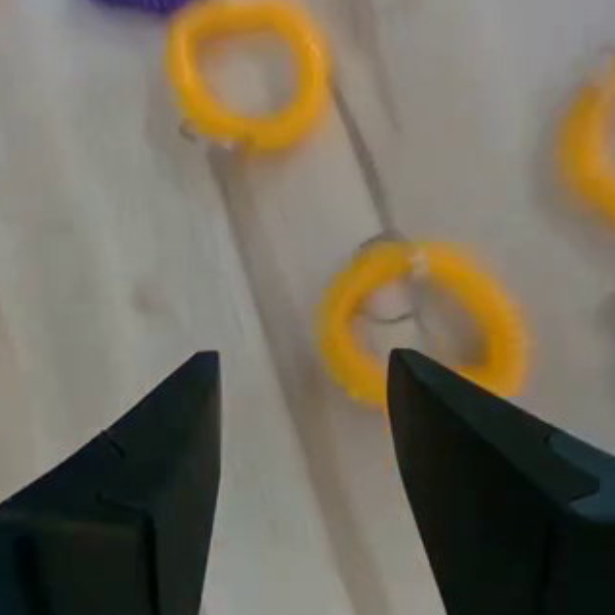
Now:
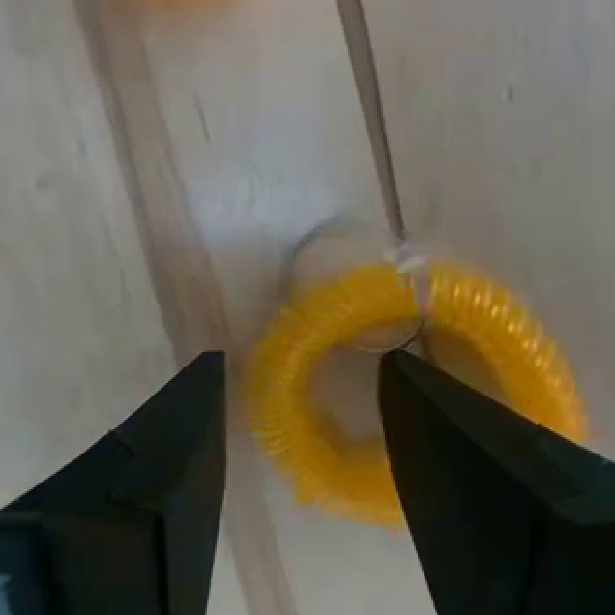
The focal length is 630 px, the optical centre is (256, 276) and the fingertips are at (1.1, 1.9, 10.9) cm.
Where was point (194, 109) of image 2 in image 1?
[279, 212]
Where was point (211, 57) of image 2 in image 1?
[287, 185]
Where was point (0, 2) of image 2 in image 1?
[170, 169]
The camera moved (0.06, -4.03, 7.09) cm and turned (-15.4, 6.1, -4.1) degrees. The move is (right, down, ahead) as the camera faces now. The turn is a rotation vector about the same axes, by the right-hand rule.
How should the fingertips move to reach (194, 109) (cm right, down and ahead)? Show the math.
In image 1: (279, 212)
Lens distortion: small
Corrected for the turn = (279, 212) rotated by (15.4, -6.1, 4.1) degrees = (222, 31)
Disparity in y = 31 − 109 = -78 px
Pixels from centre = 31 − 276 = -245 px
Depth = (focal length × move down − pixels from centre × move ahead) / disparity = (630 × (-4.03) − (-245) × 7.09) / (-78) = (-2538.9 − (-1737.05)) / (-78) = -801.85 / (-78) = 10.3 cm
Right of the camera = (x − centre x) × depth / focal length = (194 − 256) × 10.3 / 630 = -1.0 cm
Down from the camera = (y − centre y) × depth / focal length = (109 − 276) × 10.3 / 630 = -2.7 cm
From the fingertips = (right, down, depth) − fingertips = (-1.0, -2.7, 10.3) − (1.1, 1.9, 10.9) = (-2.1, -4.6, -0.6) cm
If I closed now, would that point be between the fingertips? no
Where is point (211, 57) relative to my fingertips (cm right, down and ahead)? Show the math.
In image 1: (287, 185)
Lens distortion: small
Corrected for the turn = (287, 185) rotated by (15.4, -6.1, 4.1) degrees = (233, 1)
Disparity in y = 1 − 57 = -56 px
Pixels from centre = 1 − 276 = -275 px
Depth = (focal length × move down − pixels from centre × move ahead) / disparity = (630 × (-4.03) − (-275) × 7.09) / (-56) = (-2538.9 − (-1949.75)) / (-56) = -589.15 / (-56) = 10.5 cm
Right of the camera = (x − centre x) × depth / focal length = (211 − 256) × 10.5 / 630 = -0.8 cm
Down from the camera = (y − centre y) × depth / focal length = (57 − 276) × 10.5 / 630 = -3.6 cm
From the fingertips = (right, down, depth) − fingertips = (-0.8, -3.6, 10.5) − (1.1, 1.9, 10.9) = (-1.9, -5.5, -0.4) cm
If I closed now, would that point be between the fingertips? no
